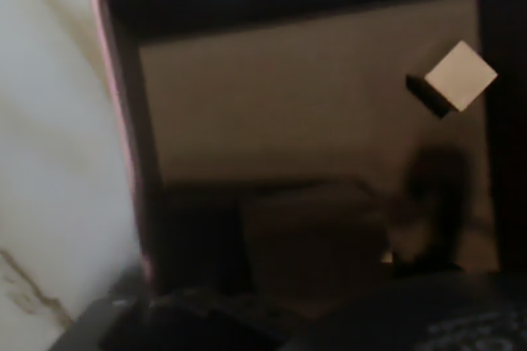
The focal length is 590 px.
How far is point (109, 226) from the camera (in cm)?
25.8
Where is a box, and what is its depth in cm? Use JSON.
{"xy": [260, 54], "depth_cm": 24.9}
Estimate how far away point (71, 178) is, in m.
0.26
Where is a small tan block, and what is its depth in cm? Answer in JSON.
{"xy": [463, 75], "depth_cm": 22.6}
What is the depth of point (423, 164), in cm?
25.4
